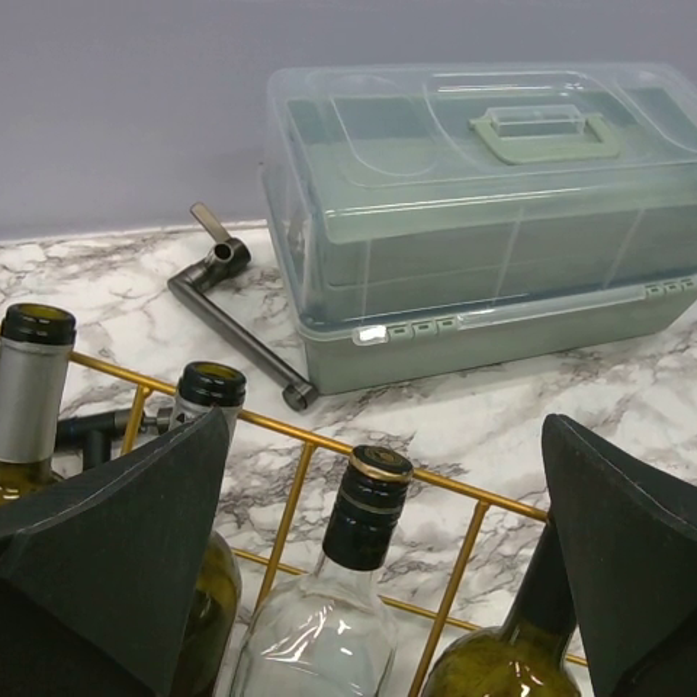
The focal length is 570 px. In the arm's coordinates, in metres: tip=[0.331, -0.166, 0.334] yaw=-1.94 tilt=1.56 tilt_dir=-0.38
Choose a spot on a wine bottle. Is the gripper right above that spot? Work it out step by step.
Wine bottle: at (9, 471)
Where the gripper would land: (351, 576)
Gap right in the picture ≈ -0.156 m
Gap up in the picture ≈ 0.042 m
Picture right, in the arm's axes = (cos(yaw), sin(yaw)) = (cos(-1.94), sin(-1.94)) = (-0.361, -0.933)
Picture up, in the arm's axes = (-sin(yaw), cos(yaw)) = (0.933, -0.361)
Move = gap right × picture right + gap up × picture up = -0.156 × (-0.361, -0.933) + 0.042 × (0.933, -0.361) = (0.096, 0.130) m
New position = tip + move = (0.331, -0.166) + (0.096, 0.130) = (0.427, -0.036) m
Length of the move = √(0.096² + 0.130²) = 0.162 m
Lined up (within 0.02 m)? 0.162 ≥ 0.02, so no
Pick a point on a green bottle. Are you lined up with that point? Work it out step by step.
Green bottle: at (513, 659)
Where the gripper would land: (351, 576)
Gap right in the picture ≈ 0.071 m
Gap up in the picture ≈ -0.028 m
Picture right, in the arm's axes = (cos(yaw), sin(yaw)) = (cos(-1.94), sin(-1.94)) = (-0.361, -0.933)
Picture up, in the arm's axes = (-sin(yaw), cos(yaw)) = (0.933, -0.361)
Move = gap right × picture right + gap up × picture up = 0.071 × (-0.361, -0.933) + (-0.028) × (0.933, -0.361) = (-0.052, -0.056) m
New position = tip + move = (0.331, -0.166) + (-0.052, -0.056) = (0.279, -0.222) m
Length of the move = √((-0.052)² + (-0.056)²) = 0.076 m
Lined up (within 0.02 m)? 0.076 ≥ 0.02, so no
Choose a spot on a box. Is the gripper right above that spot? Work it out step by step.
Box: at (471, 217)
Where the gripper would land: (351, 576)
Gap right in the picture ≈ 0.067 m
Gap up in the picture ≈ 0.242 m
Picture right, in the arm's axes = (cos(yaw), sin(yaw)) = (cos(-1.94), sin(-1.94)) = (-0.361, -0.933)
Picture up, in the arm's axes = (-sin(yaw), cos(yaw)) = (0.933, -0.361)
Move = gap right × picture right + gap up × picture up = 0.067 × (-0.361, -0.933) + 0.242 × (0.933, -0.361) = (0.202, -0.150) m
New position = tip + move = (0.331, -0.166) + (0.202, -0.150) = (0.533, -0.316) m
Length of the move = √(0.202² + (-0.150)²) = 0.252 m
Lined up (within 0.02 m)? 0.252 ≥ 0.02, so no
